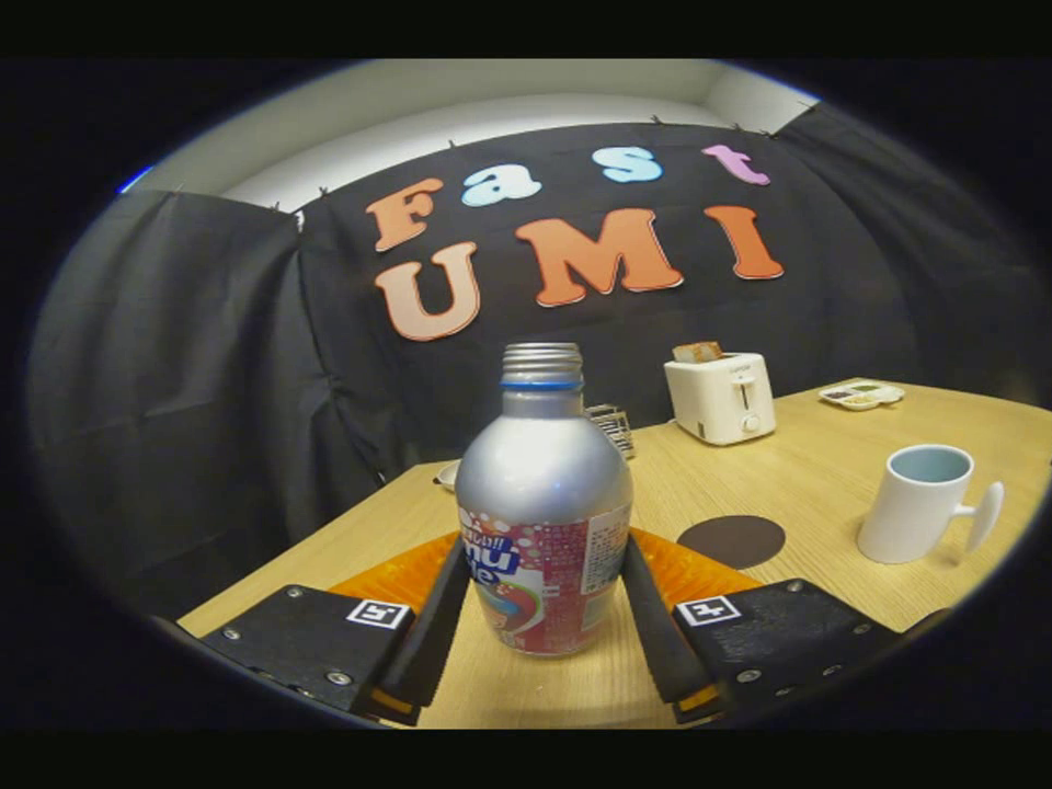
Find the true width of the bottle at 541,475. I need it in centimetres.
It measures about 5.7 centimetres.
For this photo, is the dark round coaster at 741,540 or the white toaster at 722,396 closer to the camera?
The dark round coaster, by the look of it.
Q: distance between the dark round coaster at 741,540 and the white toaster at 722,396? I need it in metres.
My estimate is 0.267 metres.
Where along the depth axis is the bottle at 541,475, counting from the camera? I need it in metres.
0.103 metres.
